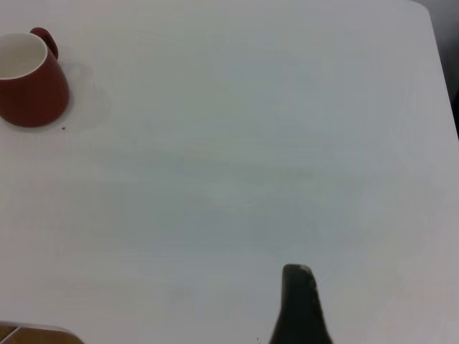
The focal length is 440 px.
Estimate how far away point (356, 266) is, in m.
0.48
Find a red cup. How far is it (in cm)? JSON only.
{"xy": [32, 93], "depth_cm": 50.7}
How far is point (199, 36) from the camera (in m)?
0.66
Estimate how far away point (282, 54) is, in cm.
64.2
